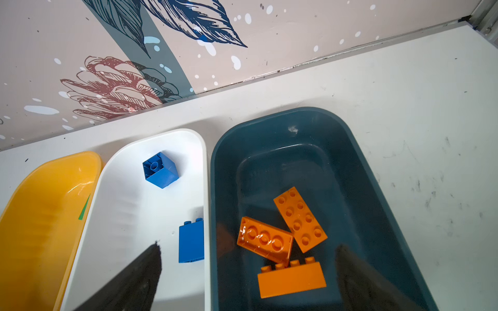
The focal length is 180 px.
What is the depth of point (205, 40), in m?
0.33
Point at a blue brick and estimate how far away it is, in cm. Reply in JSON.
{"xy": [191, 243], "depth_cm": 20.8}
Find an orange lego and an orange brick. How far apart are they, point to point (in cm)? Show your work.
Orange lego: at (310, 235), depth ≈ 19.4 cm
Orange brick: at (296, 279), depth ≈ 17.0 cm
Offset across the image ≈ 3.6 cm
Depth offset = 19.4 - 17.0 = 2.4 cm
Total distance = √(offset across the image² + depth offset²) = √(3.6² + 2.4²) = 4.3 cm
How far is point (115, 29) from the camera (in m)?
0.30
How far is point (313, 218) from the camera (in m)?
0.20
